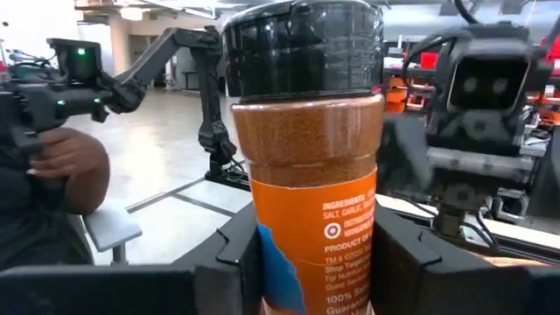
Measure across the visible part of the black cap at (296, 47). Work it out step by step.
Real size ~ 4.0 cm
Opposite edges: (224, 52), (381, 43)
Apparent size = sqrt((381 - 224)**2 + (52 - 43)**2) = 157 px
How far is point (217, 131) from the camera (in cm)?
78.7
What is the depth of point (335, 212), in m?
0.07
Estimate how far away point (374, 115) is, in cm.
7.1
